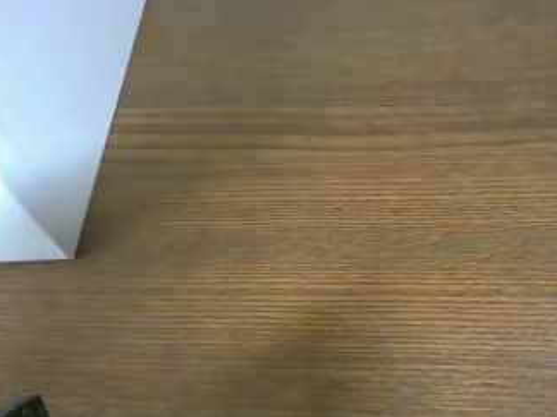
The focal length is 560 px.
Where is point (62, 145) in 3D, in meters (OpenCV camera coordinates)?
(-0.087, -0.026, 0.234)

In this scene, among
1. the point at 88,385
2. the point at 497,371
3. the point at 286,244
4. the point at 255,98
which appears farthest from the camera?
the point at 255,98

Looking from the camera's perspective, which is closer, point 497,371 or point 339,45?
point 497,371

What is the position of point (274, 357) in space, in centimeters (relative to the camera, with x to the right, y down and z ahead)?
(-0.1, 5.4, 20.2)

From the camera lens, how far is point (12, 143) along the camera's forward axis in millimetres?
202

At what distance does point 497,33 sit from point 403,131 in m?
0.083

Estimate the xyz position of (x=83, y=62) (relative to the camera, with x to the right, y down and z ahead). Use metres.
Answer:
(-0.085, -0.064, 0.253)

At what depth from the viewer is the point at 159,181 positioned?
0.258m

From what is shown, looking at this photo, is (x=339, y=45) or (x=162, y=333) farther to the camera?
(x=339, y=45)

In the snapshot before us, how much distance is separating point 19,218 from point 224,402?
0.333ft

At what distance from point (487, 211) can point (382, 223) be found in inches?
1.69

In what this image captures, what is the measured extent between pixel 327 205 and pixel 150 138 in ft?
0.316

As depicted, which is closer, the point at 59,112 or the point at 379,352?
the point at 379,352

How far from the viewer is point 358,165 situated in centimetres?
24.6

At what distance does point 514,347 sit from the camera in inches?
7.45

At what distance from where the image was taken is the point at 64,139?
23.5 cm

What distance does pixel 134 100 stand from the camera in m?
0.292

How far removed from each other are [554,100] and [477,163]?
5.4cm

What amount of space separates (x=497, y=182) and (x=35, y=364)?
0.648 ft

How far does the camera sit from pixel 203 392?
199mm

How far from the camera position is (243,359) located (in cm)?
20.3

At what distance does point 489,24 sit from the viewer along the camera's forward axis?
0.285 metres

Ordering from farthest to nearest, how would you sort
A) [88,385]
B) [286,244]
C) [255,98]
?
[255,98]
[286,244]
[88,385]
